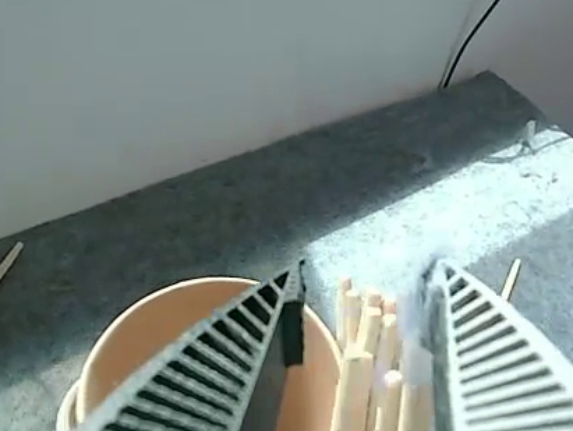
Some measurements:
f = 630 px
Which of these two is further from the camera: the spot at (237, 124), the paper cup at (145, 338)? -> spot at (237, 124)
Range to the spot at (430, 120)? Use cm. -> 58.5
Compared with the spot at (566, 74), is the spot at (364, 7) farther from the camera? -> No.
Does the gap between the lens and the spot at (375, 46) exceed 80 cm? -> No.
